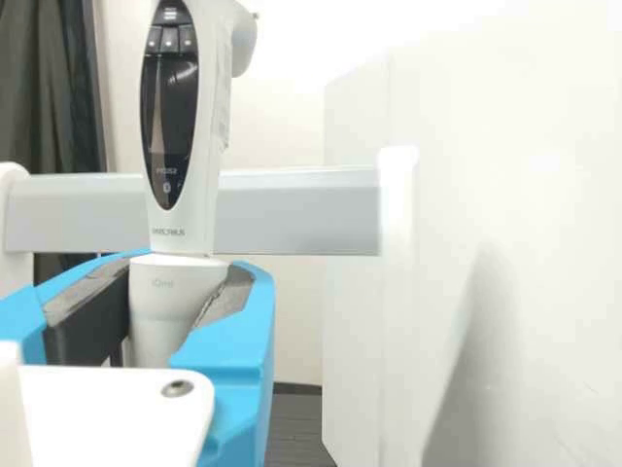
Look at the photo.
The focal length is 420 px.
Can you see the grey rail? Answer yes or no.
Yes
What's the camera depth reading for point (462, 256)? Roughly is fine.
285 millimeters
